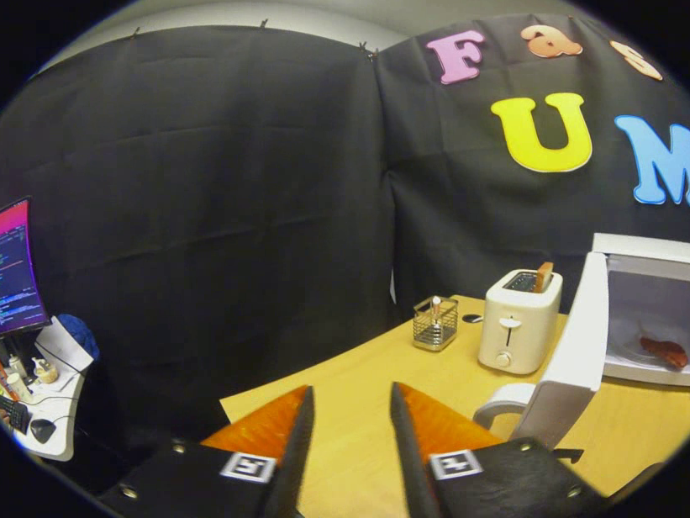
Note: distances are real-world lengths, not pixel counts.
How far is the spot at (312, 193) located from the spot at (285, 360)? 61.2 cm
What's the 3D distance the spot at (339, 144) to the spot at (481, 356)? 83.1 cm
Give me the range from the camera to the spot at (339, 144). 86.9 cm
Determine whether the spot at (481, 356) is positioned at a distance of less than 70 cm from the camera. Yep
What's the z-distance of the spot at (547, 347) from the camera? 36.2 cm
